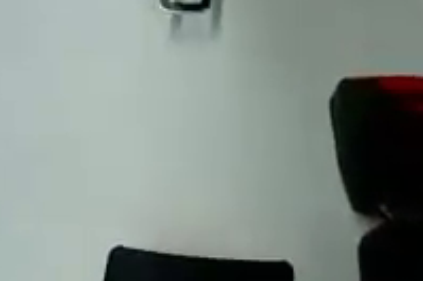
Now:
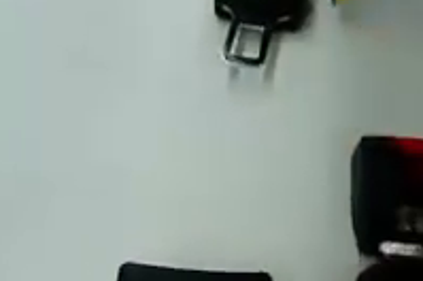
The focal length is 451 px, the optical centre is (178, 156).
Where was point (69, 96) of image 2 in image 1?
[0, 82]
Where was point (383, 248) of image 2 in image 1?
[382, 203]
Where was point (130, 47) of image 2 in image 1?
[62, 17]
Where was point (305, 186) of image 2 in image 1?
[279, 143]
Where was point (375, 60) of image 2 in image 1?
out of view
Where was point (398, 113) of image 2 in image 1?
[369, 50]
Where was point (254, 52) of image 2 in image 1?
out of view
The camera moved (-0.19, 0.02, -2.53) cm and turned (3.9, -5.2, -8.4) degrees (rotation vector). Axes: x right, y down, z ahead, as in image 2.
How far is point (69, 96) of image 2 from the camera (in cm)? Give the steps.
Same point in image 1: (0, 82)
Lens distortion: too large to triangulate
Depth by eye ≈ 22.3 cm
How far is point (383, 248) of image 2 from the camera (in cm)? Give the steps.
Same point in image 1: (382, 203)
Lens distortion: too large to triangulate
Depth by eye ≈ 15.5 cm
